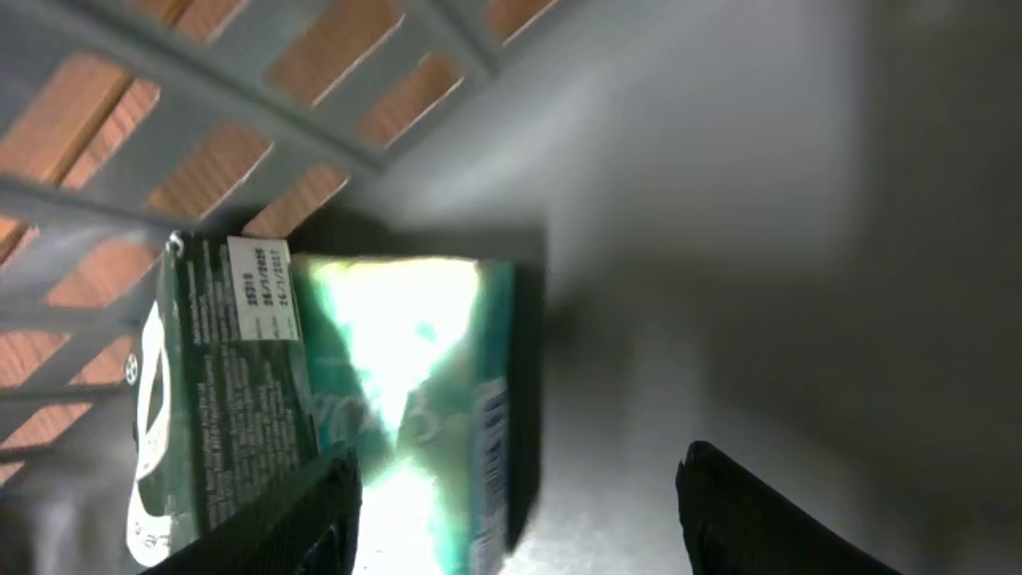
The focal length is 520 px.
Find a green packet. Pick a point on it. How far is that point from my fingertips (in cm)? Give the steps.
Where the fingertips would meet: pixel (508, 472), depth ≈ 9.5 cm
Green packet: pixel (406, 318), depth ≈ 11.6 cm
Ahead = object depth − fingertip depth = 11.6 − 9.5 = 2.1 cm
Right of the fingertips ≈ -2.3 cm
Down from the fingertips ≈ -2.7 cm
Straight-line distance = √(ahead² + right² + down²) = √(2.1² + (-2.3)² + (-2.7)²) = 4.1 cm
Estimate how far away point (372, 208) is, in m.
0.14
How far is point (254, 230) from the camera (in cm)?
13.0
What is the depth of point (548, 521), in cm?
12.4
